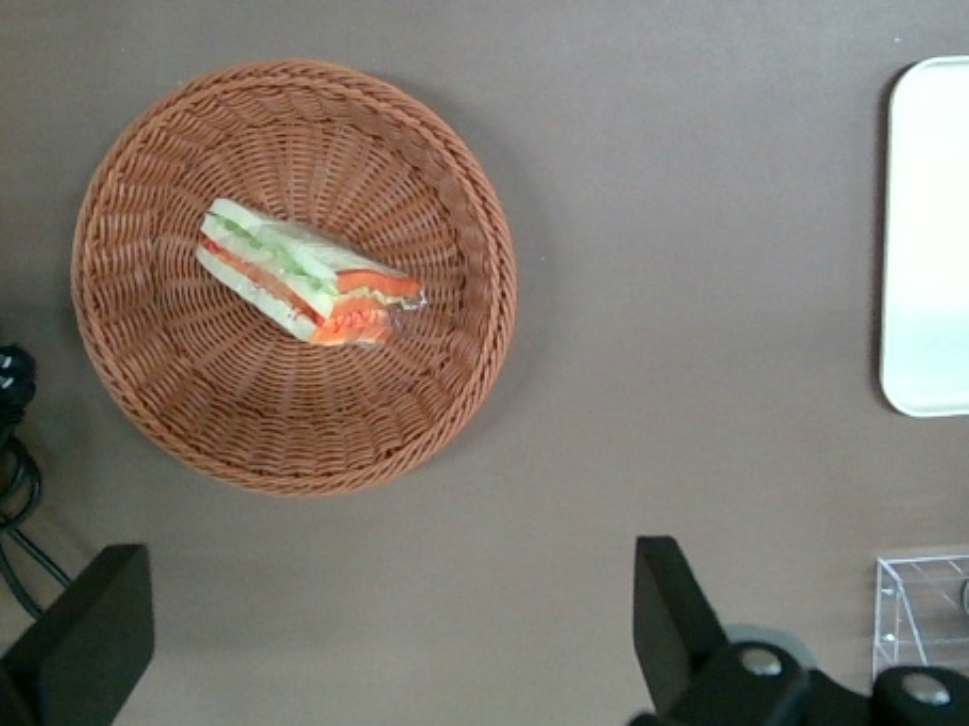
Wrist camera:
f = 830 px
Prompt: Does the round reddish-brown basket at (165, 342) measure narrower than 49 centimeters? (yes/no)
Response: Yes

Prompt: Toward the sandwich at (304, 276), how far does the round reddish-brown basket at (165, 342) need to go in each camera direction: left/right, up/down, forward/back? I need it in cm. Round it. Count right and up and forward as positive.
Response: [12, 5, -10]

